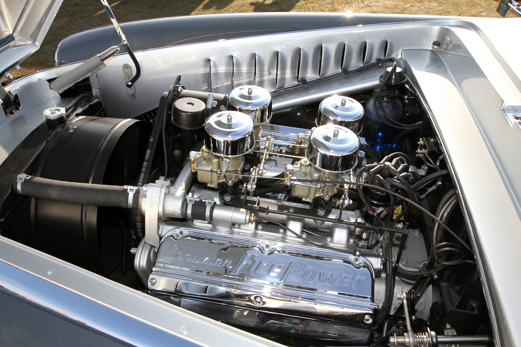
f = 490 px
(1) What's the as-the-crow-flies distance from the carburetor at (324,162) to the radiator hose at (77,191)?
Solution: 587 mm.
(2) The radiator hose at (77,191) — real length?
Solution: 294 mm.
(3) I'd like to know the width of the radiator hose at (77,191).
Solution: 48 mm.
